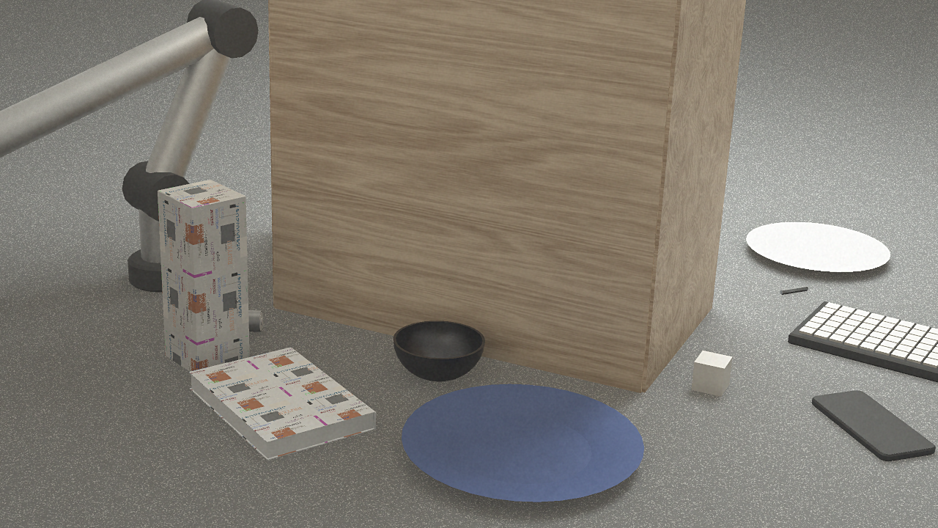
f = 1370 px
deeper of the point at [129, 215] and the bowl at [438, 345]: the point at [129, 215]
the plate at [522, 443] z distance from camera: 1.4 m
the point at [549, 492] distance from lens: 1.3 m
